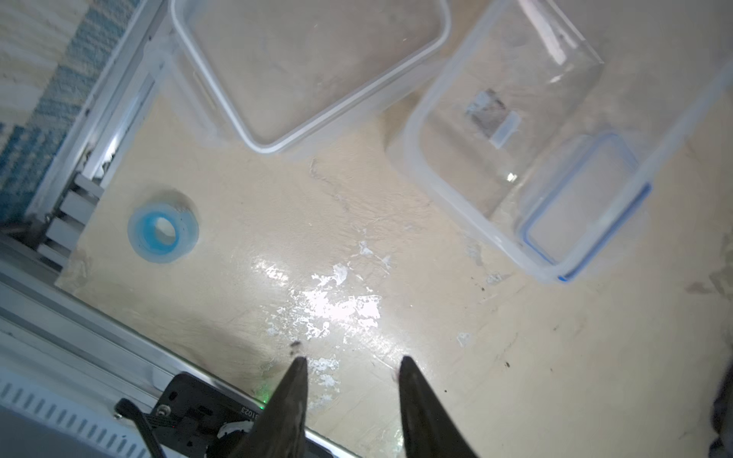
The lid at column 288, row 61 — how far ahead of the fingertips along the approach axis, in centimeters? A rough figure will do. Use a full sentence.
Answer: The along-axis distance from the fingertips to the lid at column 288, row 61 works out to 20 centimeters.
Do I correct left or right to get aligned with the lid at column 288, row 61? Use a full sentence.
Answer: With the gripper as reference, the lid at column 288, row 61 sits to the left.
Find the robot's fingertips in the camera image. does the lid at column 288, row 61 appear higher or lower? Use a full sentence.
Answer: The lid at column 288, row 61 is higher in the camera image.
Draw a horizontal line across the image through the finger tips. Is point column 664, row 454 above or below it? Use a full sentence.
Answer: In the image, point column 664, row 454 is below the finger tips.
